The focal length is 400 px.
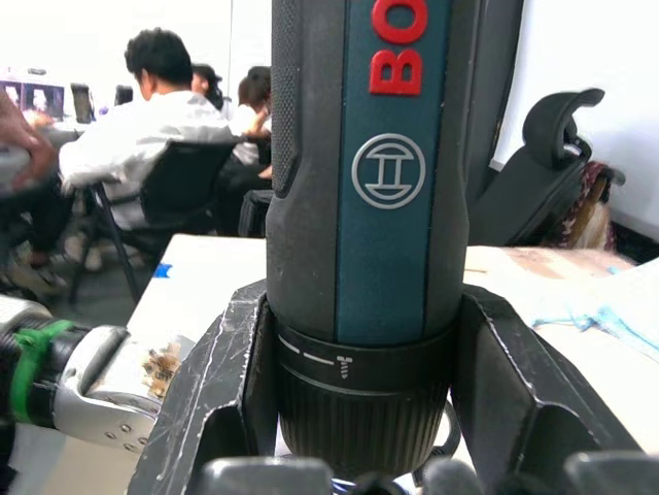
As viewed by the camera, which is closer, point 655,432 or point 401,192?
point 401,192

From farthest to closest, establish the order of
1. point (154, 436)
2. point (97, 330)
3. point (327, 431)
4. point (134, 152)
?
1. point (134, 152)
2. point (97, 330)
3. point (327, 431)
4. point (154, 436)

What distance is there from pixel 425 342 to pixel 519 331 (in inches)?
0.62

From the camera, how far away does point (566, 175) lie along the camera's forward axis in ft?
2.480

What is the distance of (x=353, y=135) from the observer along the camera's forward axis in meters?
0.061

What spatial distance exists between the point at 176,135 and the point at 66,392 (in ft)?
4.135

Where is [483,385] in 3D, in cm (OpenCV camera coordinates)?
(2.7, 2.4, 6.9)

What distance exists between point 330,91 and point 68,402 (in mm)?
225

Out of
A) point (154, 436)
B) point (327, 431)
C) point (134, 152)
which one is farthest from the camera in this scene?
point (134, 152)

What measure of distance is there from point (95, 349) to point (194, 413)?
0.197 metres

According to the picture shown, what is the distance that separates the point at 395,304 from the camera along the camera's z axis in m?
0.067

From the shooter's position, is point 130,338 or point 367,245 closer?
point 367,245

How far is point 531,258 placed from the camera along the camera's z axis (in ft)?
2.373

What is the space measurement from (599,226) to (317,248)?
3.190 ft

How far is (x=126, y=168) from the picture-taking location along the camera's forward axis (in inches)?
51.93

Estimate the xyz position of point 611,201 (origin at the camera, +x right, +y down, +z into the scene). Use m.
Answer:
(0.649, -0.108, 0.903)

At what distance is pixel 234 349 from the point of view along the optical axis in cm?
6.3

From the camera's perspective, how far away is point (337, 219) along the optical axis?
0.064 m

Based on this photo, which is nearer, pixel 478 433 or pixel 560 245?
pixel 478 433

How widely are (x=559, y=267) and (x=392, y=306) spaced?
73.6 centimetres

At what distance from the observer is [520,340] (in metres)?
0.065

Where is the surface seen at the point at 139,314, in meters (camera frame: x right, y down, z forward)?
(-0.204, 0.071, 0.435)

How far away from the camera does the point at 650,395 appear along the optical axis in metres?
0.387
